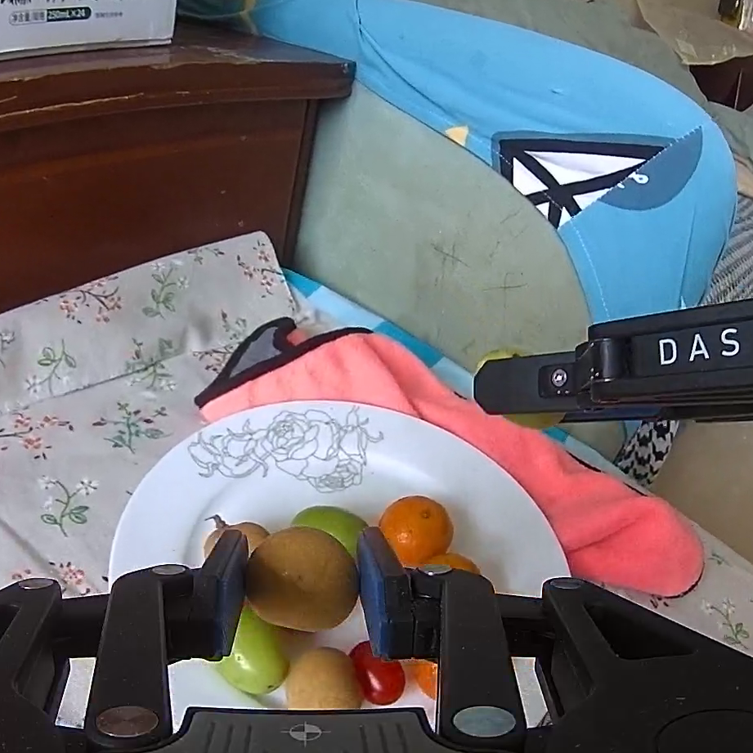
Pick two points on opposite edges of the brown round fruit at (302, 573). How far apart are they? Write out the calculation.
Real size ≈ 2.5 cm
Opposite edges: (293, 629), (310, 528)
Apparent size = √((310 - 293)² + (629 - 528)²) = 102 px
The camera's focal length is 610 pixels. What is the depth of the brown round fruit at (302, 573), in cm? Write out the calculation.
Distance from the camera = focal length × real size / apparent size = 610 × 2.5 / 102 = 15.0 cm
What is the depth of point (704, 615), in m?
0.272
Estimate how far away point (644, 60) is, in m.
1.144
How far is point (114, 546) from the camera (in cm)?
24.1
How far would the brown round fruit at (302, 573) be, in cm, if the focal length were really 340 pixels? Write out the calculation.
Distance from the camera = focal length × real size / apparent size = 340 × 2.5 / 102 = 8.3 cm
